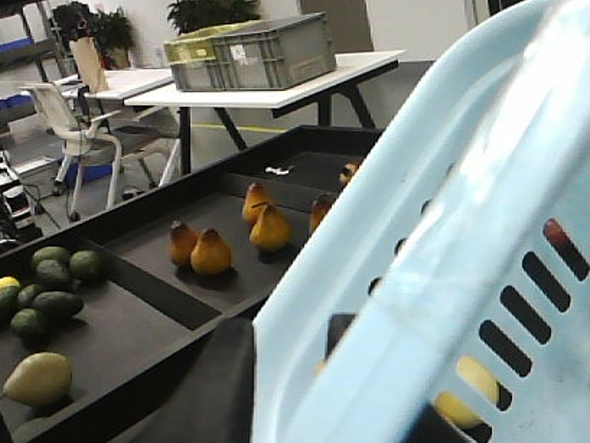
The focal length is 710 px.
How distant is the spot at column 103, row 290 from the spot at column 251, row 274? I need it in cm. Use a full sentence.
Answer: The vector from the spot at column 251, row 274 to the spot at column 103, row 290 has a length of 31 centimeters.
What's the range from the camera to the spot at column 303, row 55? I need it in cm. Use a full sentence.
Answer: The spot at column 303, row 55 lies at roughly 258 centimeters from the camera.
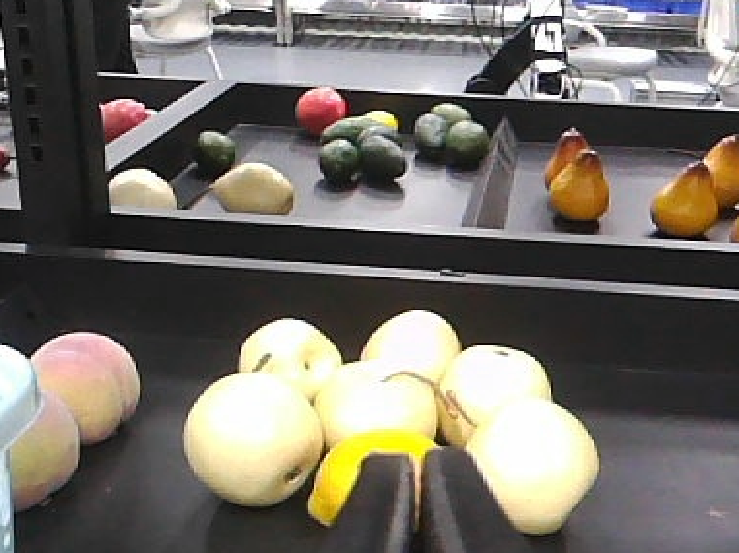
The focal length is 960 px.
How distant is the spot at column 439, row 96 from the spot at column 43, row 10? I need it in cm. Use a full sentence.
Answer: The vector from the spot at column 43, row 10 to the spot at column 439, row 96 has a length of 86 centimeters.
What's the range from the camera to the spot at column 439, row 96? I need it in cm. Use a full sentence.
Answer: The spot at column 439, row 96 lies at roughly 156 centimeters from the camera.
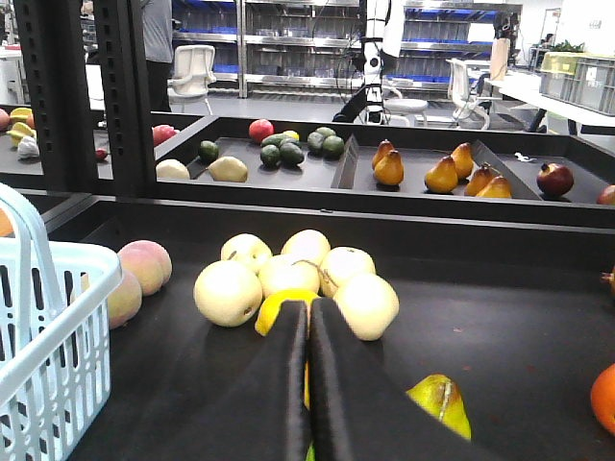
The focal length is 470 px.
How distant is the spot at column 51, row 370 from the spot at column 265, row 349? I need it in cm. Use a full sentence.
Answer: The vector from the spot at column 265, row 349 to the spot at column 51, row 370 has a length of 34 centimeters.
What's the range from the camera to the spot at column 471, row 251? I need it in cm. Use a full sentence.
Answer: The spot at column 471, row 251 lies at roughly 80 centimeters from the camera.
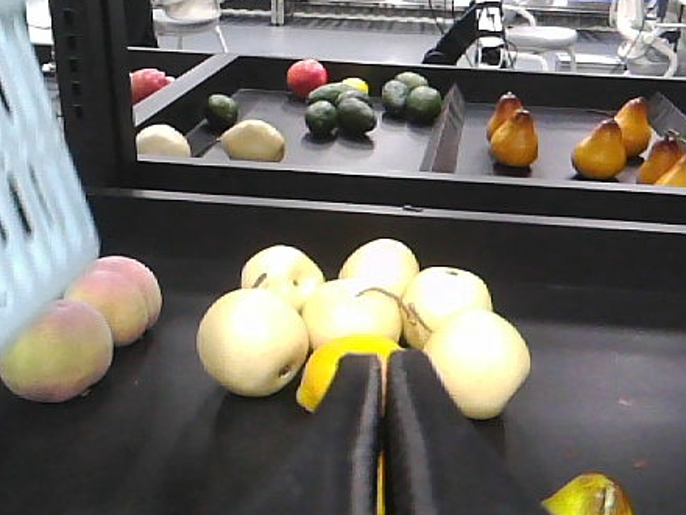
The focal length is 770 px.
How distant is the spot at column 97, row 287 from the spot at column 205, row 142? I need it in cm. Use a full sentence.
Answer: The vector from the spot at column 205, row 142 to the spot at column 97, row 287 has a length of 62 centimeters.
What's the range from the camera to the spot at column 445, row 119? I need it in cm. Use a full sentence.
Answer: The spot at column 445, row 119 lies at roughly 124 centimeters from the camera.
